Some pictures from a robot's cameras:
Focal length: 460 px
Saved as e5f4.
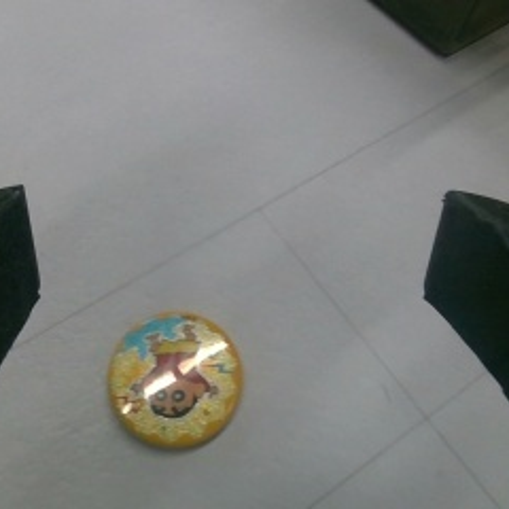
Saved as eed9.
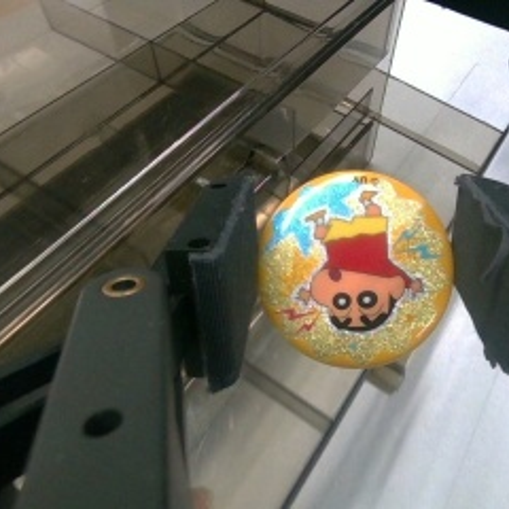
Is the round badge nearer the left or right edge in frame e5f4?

Left

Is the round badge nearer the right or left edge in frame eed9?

Right

